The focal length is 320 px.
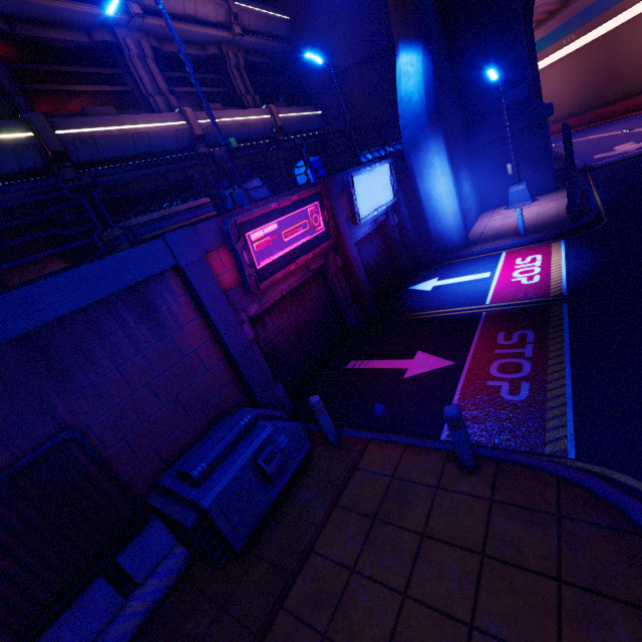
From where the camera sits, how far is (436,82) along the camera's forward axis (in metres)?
12.6

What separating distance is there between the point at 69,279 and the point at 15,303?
67 centimetres

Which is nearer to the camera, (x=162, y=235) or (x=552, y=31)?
(x=162, y=235)

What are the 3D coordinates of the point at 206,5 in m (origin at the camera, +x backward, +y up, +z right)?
(-13.20, 12.98, -4.72)

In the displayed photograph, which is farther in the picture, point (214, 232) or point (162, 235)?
point (214, 232)

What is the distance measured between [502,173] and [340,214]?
12262 millimetres

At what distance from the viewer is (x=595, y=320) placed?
265 inches

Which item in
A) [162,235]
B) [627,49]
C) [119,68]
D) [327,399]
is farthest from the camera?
[627,49]

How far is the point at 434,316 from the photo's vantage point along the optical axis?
9.69 metres

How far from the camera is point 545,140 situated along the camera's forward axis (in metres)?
15.5

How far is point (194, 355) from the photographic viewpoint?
612 cm

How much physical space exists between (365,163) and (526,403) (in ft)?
32.4

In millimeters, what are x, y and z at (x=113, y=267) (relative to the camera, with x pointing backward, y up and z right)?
(-4945, 827, -3191)

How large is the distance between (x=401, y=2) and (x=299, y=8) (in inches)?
275

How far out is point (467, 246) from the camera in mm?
13828

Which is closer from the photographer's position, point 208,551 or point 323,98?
point 208,551

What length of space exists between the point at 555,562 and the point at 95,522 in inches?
233

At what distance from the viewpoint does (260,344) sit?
8141mm

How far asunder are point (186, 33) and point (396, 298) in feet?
44.8

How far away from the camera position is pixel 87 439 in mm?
4723

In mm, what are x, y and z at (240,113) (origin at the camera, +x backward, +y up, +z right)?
(-14062, 9075, -3538)

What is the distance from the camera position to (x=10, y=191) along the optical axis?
4.25m

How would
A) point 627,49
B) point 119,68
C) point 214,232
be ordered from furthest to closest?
point 627,49
point 119,68
point 214,232
